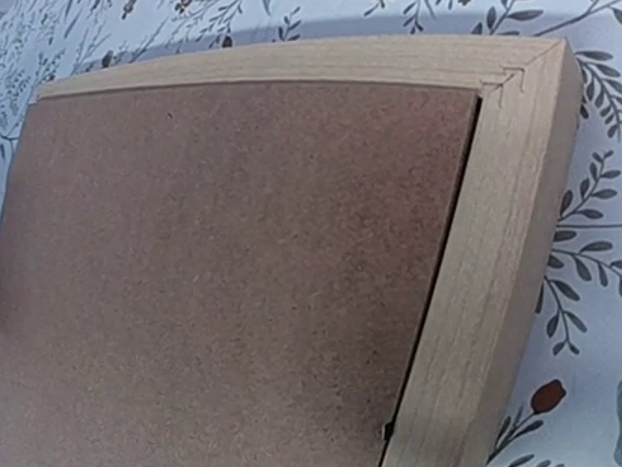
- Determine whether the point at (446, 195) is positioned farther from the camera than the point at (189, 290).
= no
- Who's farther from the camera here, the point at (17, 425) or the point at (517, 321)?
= point at (17, 425)
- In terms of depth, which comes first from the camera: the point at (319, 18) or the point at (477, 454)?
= point at (477, 454)
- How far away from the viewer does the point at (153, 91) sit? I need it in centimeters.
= 20.7
